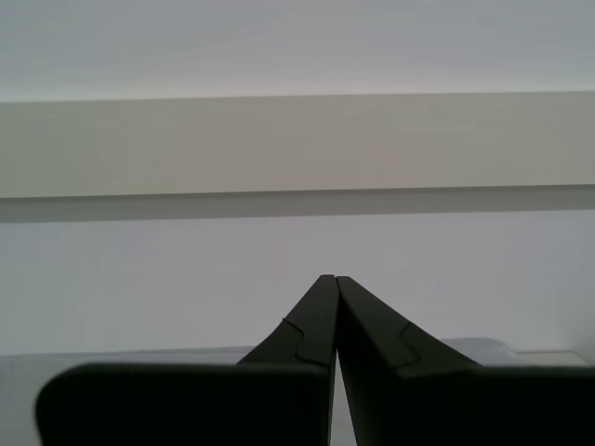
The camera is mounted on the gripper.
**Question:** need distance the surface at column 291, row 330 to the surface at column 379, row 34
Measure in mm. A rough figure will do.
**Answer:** 438

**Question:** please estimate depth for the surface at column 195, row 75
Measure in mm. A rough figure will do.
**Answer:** 433

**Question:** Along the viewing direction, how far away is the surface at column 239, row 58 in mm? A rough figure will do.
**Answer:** 429

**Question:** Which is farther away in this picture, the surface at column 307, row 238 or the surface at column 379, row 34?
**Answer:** surface at column 307, row 238

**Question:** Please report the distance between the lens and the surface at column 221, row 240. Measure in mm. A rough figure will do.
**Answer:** 530

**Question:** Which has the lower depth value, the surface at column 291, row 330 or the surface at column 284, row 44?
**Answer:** surface at column 291, row 330

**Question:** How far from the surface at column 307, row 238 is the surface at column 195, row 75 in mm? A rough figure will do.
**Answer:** 260

